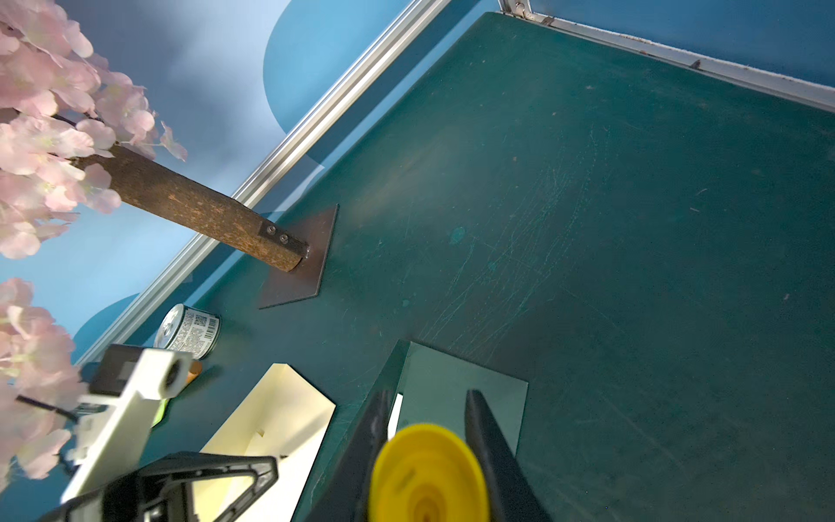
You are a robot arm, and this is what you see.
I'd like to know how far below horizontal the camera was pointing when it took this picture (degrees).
47
